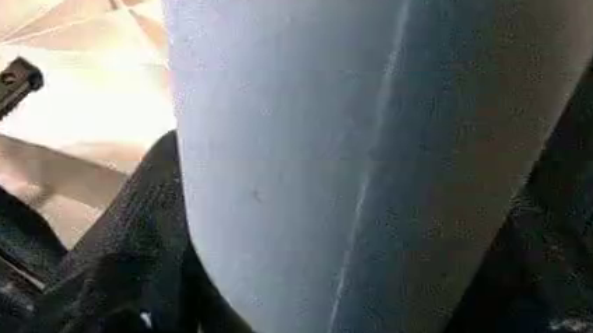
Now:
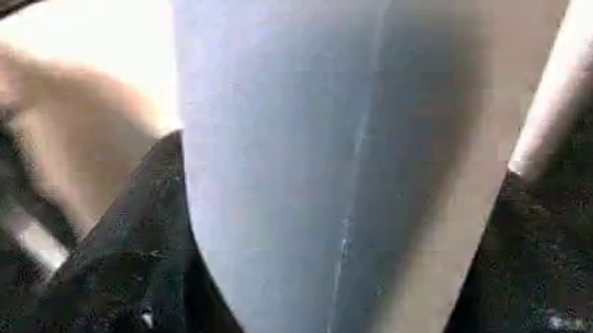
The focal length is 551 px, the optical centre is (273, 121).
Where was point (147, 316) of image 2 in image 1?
on the gripper
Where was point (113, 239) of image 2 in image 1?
on the gripper
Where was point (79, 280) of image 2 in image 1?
on the gripper
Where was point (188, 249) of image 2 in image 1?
on the gripper
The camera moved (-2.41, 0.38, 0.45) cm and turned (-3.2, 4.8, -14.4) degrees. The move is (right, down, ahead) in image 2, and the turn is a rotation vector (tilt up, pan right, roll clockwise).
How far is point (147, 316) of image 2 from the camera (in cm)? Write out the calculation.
Same point in image 1: it moves with the camera, so can't triangulate
Depth ≈ 6.1 cm
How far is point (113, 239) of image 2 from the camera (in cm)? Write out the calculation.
Same point in image 1: it moves with the camera, so can't triangulate
Depth ≈ 7.0 cm
